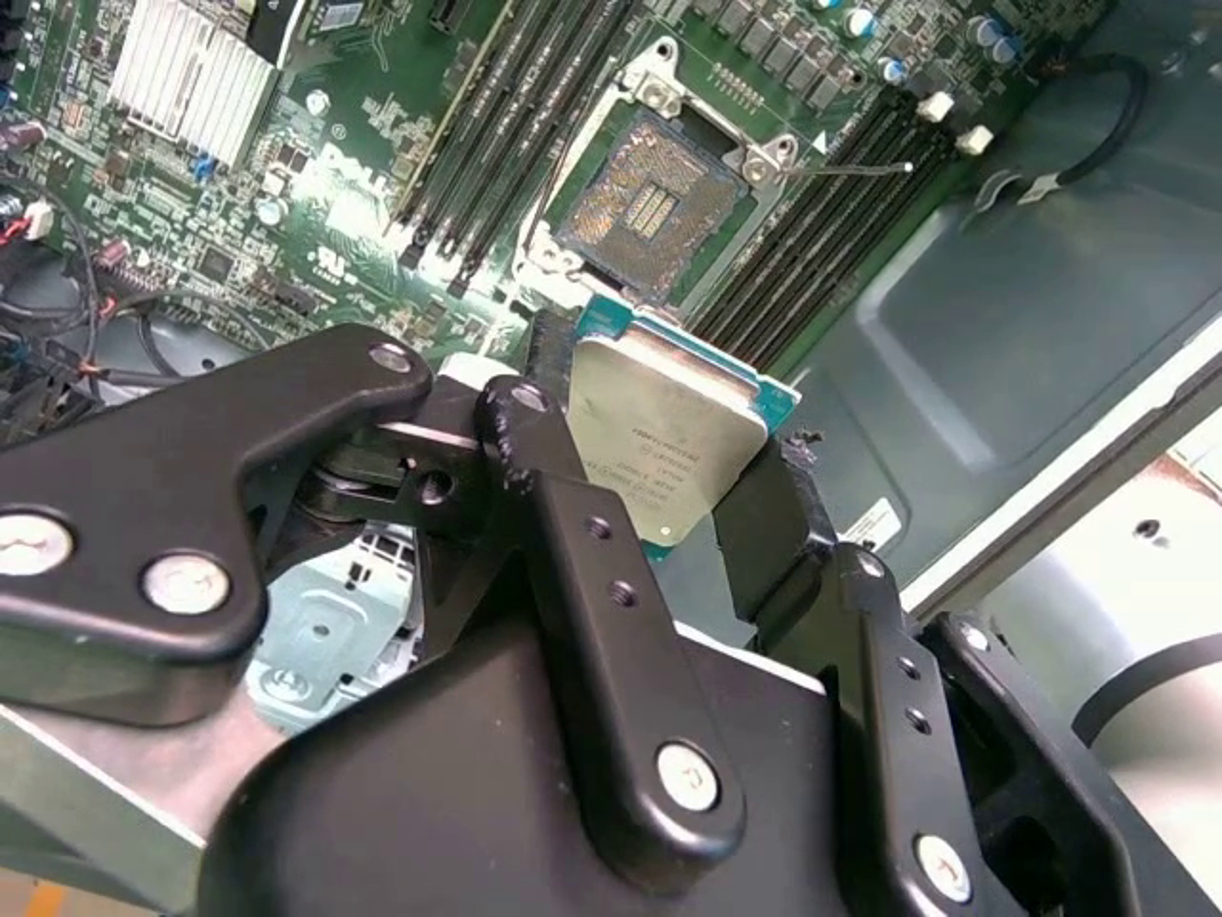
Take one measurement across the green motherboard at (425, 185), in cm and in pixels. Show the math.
Actual size ≈ 34.4 cm
Edges: (46, 185), (955, 185)
Apparent size = 955 - 46 = 909 px
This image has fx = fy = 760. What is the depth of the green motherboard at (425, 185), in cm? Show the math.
Depth = focal length · actual size / apparent size = 760 · 34.4 / 909 = 28.8 cm
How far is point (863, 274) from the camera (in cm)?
30.5
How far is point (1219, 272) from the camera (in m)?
0.178
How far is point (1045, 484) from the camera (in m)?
0.179
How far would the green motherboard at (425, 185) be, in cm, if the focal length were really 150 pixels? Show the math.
Depth = focal length · actual size / apparent size = 150 · 34.4 / 909 = 5.7 cm
